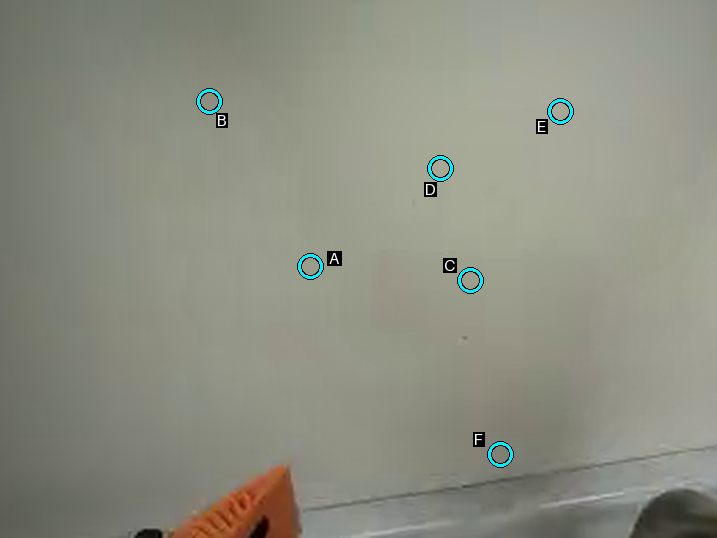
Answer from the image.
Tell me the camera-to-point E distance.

21.5 centimetres

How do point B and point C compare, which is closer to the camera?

point B

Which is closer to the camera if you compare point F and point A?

point A

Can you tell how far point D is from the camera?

23.1 centimetres

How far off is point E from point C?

8.5 centimetres

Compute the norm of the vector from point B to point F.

24.4 centimetres

